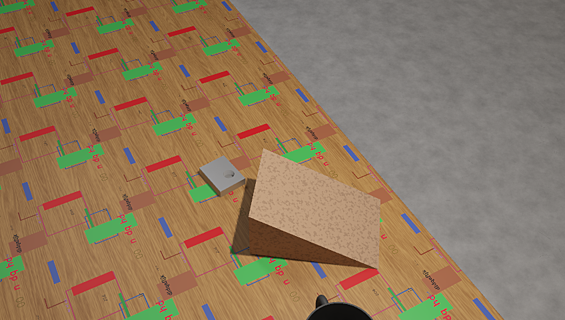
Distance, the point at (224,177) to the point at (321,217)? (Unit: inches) 7.3 inches
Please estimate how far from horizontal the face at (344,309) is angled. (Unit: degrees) 89°
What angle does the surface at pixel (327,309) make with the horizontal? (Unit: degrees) 89°
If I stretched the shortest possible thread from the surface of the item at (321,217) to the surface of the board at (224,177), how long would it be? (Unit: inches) 1.2 inches
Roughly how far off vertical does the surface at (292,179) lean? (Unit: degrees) 65°
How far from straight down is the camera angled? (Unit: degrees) 43°
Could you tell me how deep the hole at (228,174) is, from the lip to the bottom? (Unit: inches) 0.4 inches
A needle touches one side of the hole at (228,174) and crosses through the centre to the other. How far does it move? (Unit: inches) 0.7 inches
